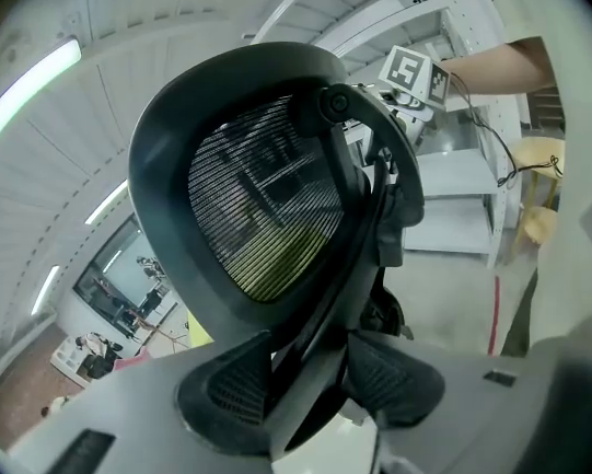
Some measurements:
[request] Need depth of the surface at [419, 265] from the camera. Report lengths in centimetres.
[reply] Looks like 104.8 centimetres.
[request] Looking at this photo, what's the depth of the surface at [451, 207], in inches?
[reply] The surface at [451, 207] sits about 41.5 inches away.
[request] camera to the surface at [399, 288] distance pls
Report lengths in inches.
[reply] I'd estimate 40.5 inches.
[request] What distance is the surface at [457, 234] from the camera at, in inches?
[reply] 36.8 inches or so.
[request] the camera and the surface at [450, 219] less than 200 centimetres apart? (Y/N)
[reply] Y.
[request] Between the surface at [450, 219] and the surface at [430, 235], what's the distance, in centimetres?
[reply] Just about 22.3 centimetres.
